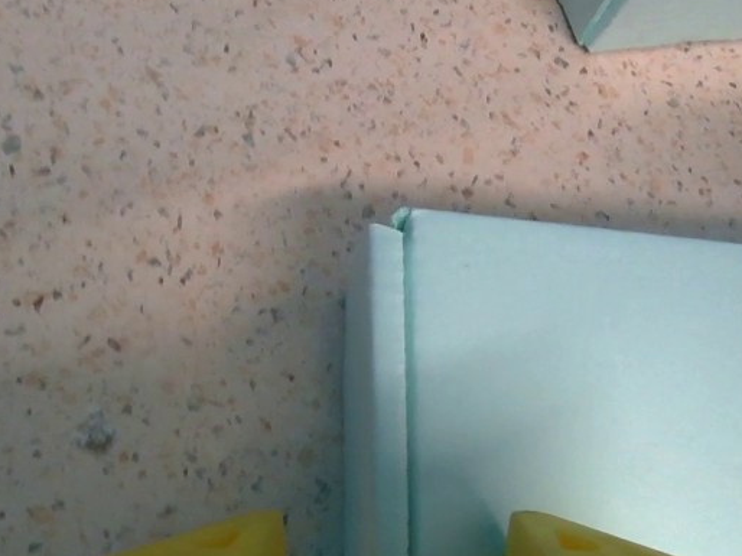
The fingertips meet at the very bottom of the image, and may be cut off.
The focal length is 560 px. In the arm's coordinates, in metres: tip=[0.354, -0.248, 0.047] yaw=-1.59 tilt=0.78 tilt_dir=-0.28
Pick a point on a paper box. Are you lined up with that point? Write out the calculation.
Paper box: pixel (641, 387)
Where the gripper would land, going straight down: (394, 542)
Offset right in the image: about 0.048 m
Offset up in the image: about 0.027 m
Image right, in the arm's axes = (cos(yaw), sin(yaw)) = (cos(-1.59), sin(-1.59)) = (-0.019, -1.000)
Image up, in the arm's axes = (-sin(yaw), cos(yaw)) = (1.000, -0.019)
Move = offset right * image right + offset up * image up = 0.048 * (-0.019, -1.000) + 0.027 * (1.000, -0.019) = (0.026, -0.049) m
Goal = tip + move = (0.354, -0.248) + (0.026, -0.049) = (0.380, -0.297) m
Distance to move = sqrt(0.026^2 + (-0.049)^2) = 0.055 m
Lined up (within 0.02 m)? 0.055 >= 0.02, so no
